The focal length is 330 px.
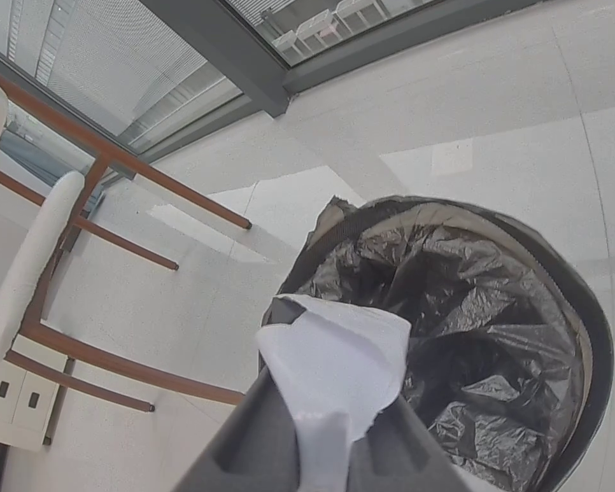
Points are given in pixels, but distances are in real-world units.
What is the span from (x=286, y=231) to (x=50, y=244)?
45.7 cm

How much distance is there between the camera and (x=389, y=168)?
604 millimetres

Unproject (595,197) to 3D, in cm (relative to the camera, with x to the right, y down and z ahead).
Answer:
(37.4, -4.6, 33.9)

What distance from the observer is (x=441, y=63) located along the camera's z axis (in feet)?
1.995

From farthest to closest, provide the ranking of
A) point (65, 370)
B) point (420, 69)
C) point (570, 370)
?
1. point (65, 370)
2. point (420, 69)
3. point (570, 370)

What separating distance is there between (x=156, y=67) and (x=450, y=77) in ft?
3.463

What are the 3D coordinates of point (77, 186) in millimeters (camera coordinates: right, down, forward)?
(-408, -89, 511)

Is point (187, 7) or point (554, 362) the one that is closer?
point (554, 362)

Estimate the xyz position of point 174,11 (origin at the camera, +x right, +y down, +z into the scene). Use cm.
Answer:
(-35.8, -59.2, 68.7)

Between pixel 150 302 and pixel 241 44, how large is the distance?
85.9 centimetres

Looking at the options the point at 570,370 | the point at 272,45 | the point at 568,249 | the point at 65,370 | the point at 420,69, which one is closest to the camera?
the point at 570,370

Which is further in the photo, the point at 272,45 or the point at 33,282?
the point at 272,45

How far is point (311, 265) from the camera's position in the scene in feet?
0.923

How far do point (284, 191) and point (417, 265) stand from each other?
24.04 inches

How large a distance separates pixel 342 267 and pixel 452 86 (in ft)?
1.688

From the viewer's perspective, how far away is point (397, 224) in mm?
232

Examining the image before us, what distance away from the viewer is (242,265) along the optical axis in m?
0.788

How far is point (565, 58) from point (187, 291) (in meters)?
1.027

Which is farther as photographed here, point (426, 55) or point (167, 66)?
point (167, 66)

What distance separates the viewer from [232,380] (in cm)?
65.3

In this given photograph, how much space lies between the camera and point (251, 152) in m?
0.995

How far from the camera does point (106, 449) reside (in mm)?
877

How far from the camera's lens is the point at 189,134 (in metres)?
1.374
